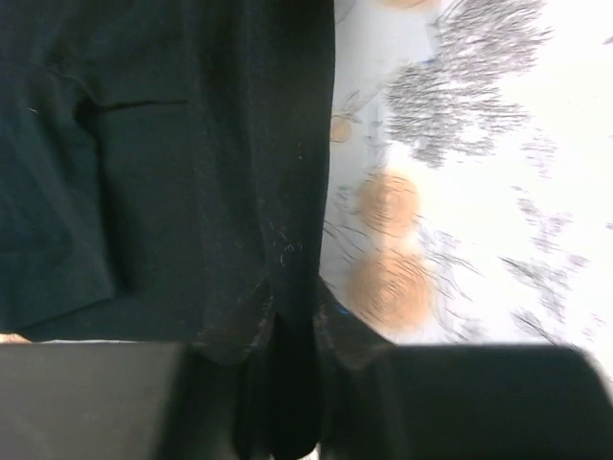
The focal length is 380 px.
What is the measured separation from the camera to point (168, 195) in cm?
19.9

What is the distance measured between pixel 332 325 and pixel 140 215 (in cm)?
15.2

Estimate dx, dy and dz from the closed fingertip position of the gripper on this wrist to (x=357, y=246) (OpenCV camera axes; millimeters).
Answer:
(29, -12, 30)

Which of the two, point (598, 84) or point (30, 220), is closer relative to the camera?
point (598, 84)

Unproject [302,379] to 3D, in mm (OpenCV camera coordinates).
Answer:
(1, 41, 105)

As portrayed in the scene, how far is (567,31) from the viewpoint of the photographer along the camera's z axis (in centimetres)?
14.8

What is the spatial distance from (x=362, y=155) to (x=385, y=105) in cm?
2.4

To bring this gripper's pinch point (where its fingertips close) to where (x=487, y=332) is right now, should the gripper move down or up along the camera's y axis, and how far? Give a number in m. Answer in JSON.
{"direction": "down", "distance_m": 0.027}

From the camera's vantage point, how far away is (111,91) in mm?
199

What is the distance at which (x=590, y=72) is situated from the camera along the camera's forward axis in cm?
14.7

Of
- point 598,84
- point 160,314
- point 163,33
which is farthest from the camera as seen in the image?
point 160,314

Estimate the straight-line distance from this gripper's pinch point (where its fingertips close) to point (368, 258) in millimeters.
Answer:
45

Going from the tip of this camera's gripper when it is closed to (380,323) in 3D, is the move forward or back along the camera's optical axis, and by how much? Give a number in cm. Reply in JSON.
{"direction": "forward", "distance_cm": 3.1}

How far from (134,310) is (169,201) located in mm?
67

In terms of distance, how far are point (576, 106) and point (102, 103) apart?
226 mm

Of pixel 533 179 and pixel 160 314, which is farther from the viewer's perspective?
pixel 160 314

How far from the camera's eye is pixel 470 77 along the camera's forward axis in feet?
0.520

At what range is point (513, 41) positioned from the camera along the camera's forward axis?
0.153m

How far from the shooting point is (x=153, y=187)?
20.1 cm

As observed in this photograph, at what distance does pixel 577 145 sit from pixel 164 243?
0.197m

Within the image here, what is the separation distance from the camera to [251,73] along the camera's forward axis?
16.1 centimetres

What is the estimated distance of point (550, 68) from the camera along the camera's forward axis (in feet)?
0.495

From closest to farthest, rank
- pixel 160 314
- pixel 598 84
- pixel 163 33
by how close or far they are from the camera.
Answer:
pixel 598 84
pixel 163 33
pixel 160 314

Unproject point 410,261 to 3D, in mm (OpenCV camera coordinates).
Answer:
(52, 13, 174)

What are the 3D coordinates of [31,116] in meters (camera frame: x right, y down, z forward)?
(-0.155, -0.068, 0.215)

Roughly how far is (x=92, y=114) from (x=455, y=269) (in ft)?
0.673
